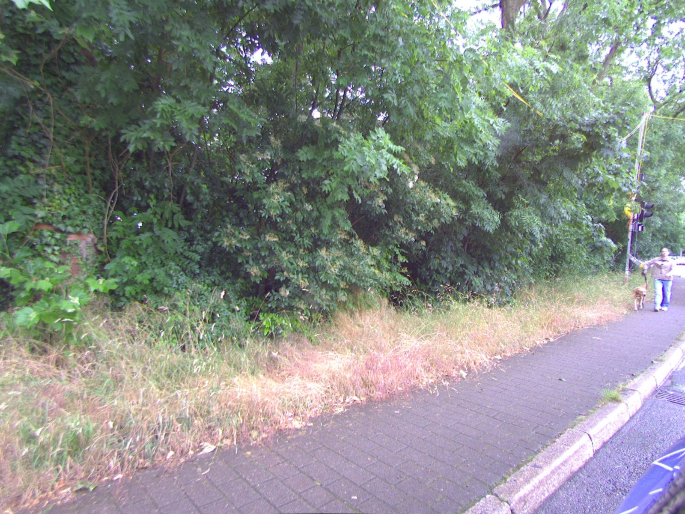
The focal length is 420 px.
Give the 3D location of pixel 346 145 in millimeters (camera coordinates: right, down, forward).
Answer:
(37, -979, 3892)

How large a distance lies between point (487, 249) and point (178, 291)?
25.8 ft

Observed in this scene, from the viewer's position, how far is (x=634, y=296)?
34.4ft

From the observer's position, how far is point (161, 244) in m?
4.37

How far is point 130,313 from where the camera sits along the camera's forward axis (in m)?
4.04

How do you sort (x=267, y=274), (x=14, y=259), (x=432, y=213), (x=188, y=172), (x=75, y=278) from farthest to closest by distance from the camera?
(x=432, y=213), (x=267, y=274), (x=188, y=172), (x=75, y=278), (x=14, y=259)

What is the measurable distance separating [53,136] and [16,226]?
0.87 m

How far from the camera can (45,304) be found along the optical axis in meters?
3.05

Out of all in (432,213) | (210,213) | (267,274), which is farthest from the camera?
(432,213)

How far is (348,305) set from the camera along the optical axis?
6.00 m

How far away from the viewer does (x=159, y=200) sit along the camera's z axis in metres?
4.32

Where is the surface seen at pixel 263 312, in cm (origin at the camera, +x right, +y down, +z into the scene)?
(-98, 66, 524)

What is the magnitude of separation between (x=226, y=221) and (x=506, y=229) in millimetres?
6180

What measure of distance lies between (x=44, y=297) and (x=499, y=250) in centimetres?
825

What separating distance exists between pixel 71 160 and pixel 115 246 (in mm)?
884

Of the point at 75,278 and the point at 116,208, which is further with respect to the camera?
the point at 116,208

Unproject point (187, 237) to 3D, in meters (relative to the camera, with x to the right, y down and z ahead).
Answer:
(-1.73, -0.21, 4.67)

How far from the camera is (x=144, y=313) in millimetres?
4079

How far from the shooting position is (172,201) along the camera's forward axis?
15.2 feet

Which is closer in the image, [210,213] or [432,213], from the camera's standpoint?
[210,213]

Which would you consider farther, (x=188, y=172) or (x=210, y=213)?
(x=210, y=213)

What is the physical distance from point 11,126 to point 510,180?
743 cm

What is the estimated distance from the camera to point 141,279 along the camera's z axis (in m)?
4.09
